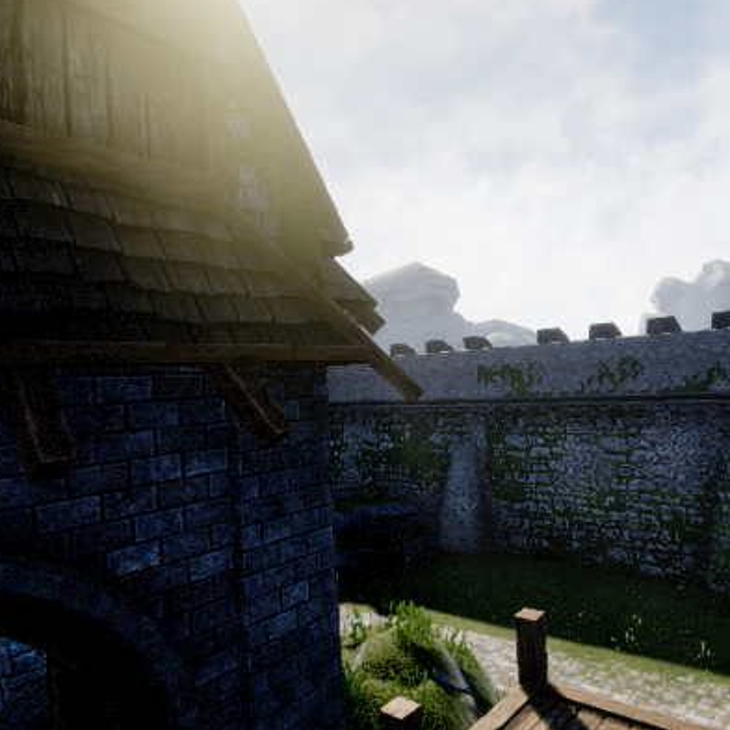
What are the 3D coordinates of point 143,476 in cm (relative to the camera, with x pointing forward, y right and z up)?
(412, -144, -74)

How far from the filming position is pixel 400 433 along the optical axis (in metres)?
34.3

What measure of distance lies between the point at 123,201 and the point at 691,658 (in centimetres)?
1936

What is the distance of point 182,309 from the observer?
373 cm

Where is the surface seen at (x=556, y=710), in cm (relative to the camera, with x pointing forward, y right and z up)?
(796, 269, -483)

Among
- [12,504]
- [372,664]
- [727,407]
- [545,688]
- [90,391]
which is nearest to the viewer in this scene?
[12,504]

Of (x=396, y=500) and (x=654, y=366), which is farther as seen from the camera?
(x=396, y=500)

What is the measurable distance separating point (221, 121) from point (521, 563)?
26215 mm

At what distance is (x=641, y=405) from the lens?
80.9 feet

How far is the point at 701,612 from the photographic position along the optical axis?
64.6ft

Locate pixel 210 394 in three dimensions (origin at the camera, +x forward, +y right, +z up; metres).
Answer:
(4.51, -1.10, -0.22)

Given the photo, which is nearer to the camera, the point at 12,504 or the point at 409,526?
the point at 12,504

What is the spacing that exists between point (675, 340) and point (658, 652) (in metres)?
12.2

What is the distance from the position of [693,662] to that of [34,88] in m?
19.9

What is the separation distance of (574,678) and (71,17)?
18.2 metres

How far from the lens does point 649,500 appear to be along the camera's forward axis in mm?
24468

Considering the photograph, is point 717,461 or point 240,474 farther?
point 717,461

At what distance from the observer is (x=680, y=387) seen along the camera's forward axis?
75.7ft

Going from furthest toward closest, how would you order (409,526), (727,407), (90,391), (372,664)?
(409,526) > (727,407) > (372,664) > (90,391)

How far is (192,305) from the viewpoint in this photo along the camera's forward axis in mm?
3802

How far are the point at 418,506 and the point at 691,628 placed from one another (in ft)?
55.5

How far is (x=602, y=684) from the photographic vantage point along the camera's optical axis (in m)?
15.7

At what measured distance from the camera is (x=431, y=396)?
32.0 metres
